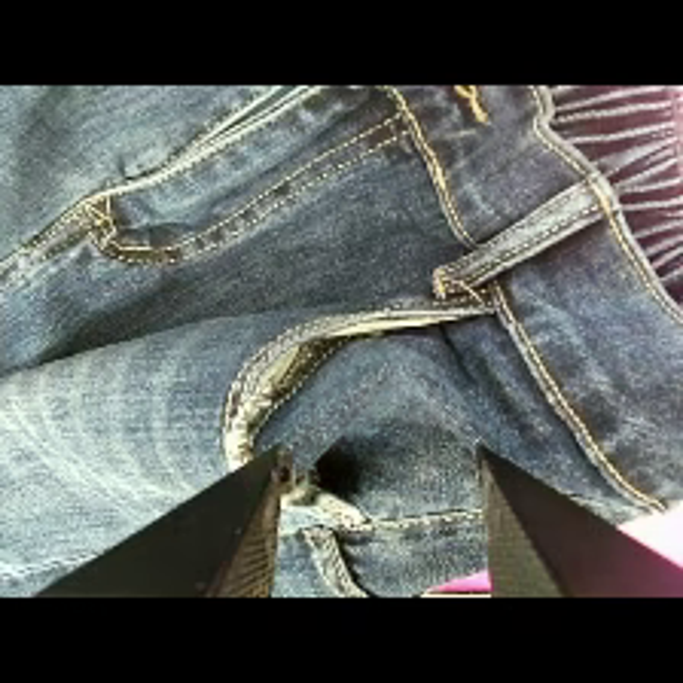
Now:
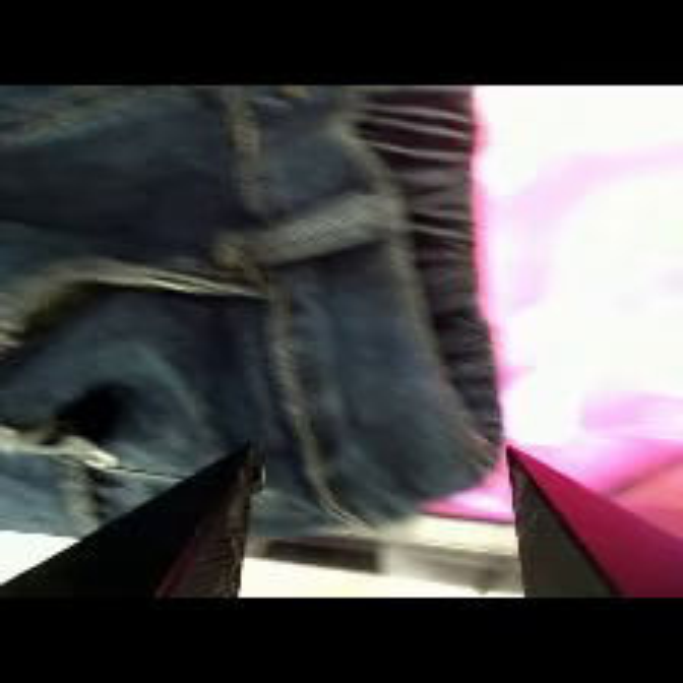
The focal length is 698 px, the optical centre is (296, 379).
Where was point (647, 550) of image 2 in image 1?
on the gripper
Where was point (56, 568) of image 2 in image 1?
on the gripper
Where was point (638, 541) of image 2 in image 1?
on the gripper
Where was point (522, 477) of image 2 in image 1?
on the gripper
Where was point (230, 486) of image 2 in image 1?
on the gripper
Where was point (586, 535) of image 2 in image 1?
on the gripper
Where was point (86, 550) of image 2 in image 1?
on the gripper
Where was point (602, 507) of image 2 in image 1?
on the gripper
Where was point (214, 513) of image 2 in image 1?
on the gripper
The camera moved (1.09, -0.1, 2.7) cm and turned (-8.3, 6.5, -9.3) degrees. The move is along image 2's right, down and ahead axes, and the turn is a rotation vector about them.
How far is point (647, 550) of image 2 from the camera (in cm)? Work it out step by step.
Same point in image 1: it moves with the camera, so can't triangulate
Depth ≈ 11.3 cm
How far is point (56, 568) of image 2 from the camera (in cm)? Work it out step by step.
Same point in image 1: it moves with the camera, so can't triangulate
Depth ≈ 10.6 cm
